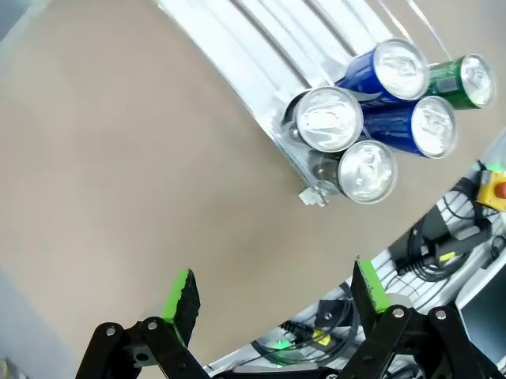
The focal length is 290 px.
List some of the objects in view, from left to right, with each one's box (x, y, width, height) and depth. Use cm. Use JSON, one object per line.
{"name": "blue soda can", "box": [336, 39, 93, 70], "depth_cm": 18.8}
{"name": "blue soda can", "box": [364, 96, 94, 63], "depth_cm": 19.6}
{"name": "green soda can", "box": [425, 54, 71, 56], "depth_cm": 18.9}

